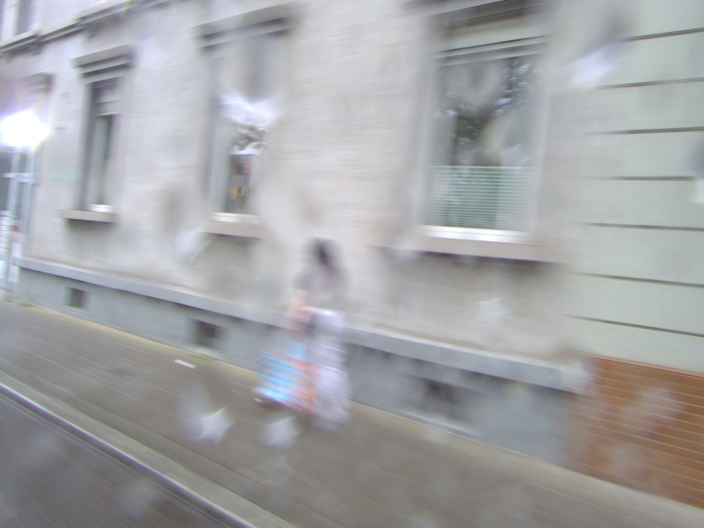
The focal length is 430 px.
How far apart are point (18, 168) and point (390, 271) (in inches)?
356

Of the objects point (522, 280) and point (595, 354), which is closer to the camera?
point (595, 354)

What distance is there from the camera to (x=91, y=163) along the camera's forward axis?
7632mm

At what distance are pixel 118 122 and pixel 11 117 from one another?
4514 millimetres

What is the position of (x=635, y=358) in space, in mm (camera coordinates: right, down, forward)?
(2075, 667, 3088)

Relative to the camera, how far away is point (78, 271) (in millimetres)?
7063

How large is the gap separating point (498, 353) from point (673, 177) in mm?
1806

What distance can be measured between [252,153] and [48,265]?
3913 mm

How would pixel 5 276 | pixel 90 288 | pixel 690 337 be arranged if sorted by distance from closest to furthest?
pixel 690 337
pixel 90 288
pixel 5 276

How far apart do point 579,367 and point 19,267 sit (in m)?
9.22

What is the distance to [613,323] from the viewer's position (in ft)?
10.5

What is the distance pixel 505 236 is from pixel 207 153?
398 centimetres

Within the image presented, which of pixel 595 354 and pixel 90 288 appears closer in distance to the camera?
pixel 595 354

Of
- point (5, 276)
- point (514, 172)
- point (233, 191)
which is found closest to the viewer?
point (514, 172)

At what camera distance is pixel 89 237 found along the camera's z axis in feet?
23.5

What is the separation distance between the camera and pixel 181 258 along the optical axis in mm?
5907

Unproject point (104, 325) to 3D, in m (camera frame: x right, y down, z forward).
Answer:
(-3.70, 0.89, 6.62)

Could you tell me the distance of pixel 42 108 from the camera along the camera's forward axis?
8.22 metres

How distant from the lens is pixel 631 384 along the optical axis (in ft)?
9.91

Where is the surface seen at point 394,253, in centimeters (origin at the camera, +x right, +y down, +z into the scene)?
(42, -10, 421)

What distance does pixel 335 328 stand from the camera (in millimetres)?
3853

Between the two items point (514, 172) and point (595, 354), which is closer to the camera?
point (595, 354)

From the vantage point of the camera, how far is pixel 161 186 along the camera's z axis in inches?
246
